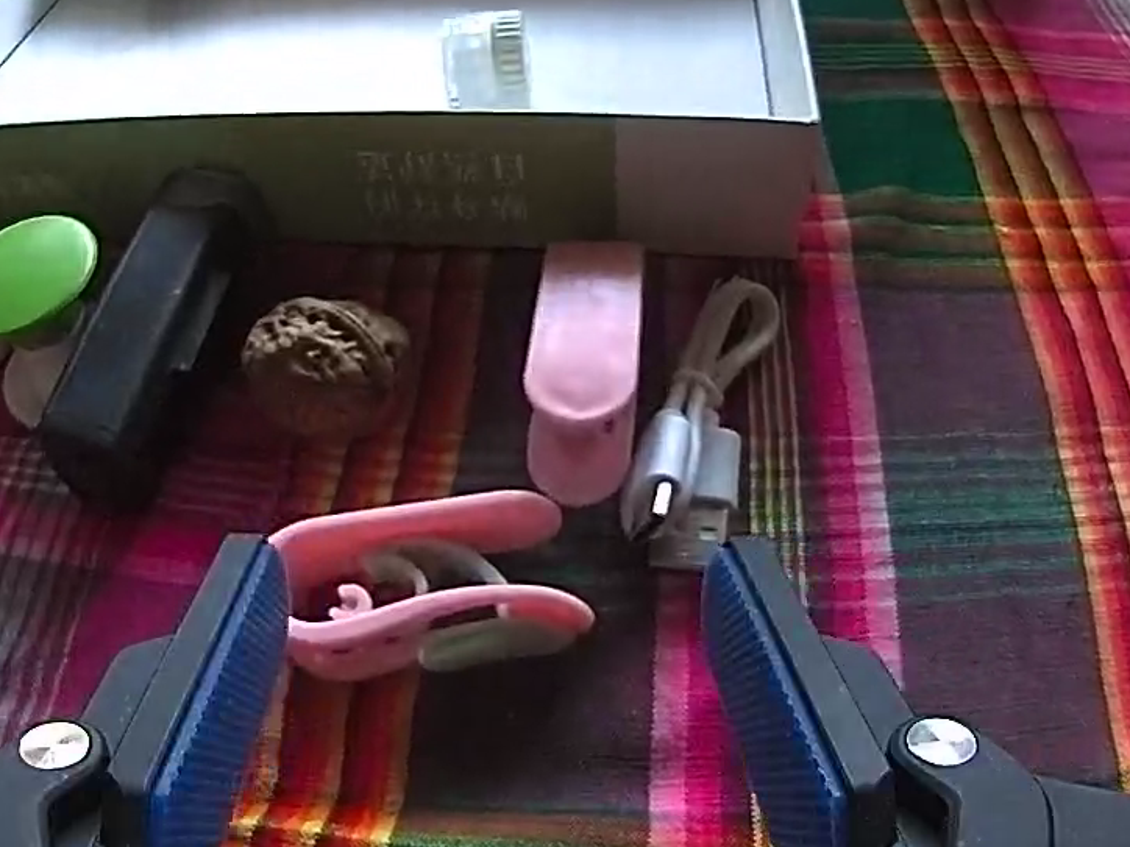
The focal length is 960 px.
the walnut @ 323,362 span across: 1.1 in
